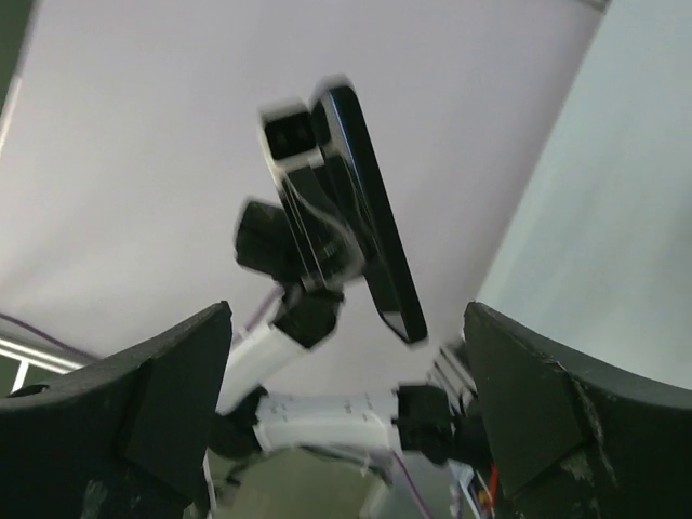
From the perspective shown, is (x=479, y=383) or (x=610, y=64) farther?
(x=610, y=64)

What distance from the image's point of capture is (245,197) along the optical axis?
79.6cm

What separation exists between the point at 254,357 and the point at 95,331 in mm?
514

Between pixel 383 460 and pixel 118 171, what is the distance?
0.752m

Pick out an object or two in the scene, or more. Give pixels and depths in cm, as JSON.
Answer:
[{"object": "case", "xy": [373, 216], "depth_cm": 21.9}]

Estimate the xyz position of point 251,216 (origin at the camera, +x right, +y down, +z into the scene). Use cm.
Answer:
(-10.2, -4.7, 43.3)

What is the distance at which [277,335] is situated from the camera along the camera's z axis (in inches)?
18.79

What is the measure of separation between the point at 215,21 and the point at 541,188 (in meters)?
0.641

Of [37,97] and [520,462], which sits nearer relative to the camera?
[520,462]

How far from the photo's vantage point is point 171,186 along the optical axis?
78.4 cm

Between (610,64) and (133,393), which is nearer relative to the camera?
(133,393)

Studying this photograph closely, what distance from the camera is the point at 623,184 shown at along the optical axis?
524 millimetres

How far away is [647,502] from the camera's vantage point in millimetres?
62

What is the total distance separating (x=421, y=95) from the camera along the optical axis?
0.795m

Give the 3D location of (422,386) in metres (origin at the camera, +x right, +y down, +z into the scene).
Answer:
(0.098, 0.171, 0.581)

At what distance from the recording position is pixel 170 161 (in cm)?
77.6

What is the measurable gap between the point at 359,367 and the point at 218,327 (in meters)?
0.775

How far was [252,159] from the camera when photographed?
2.577 ft
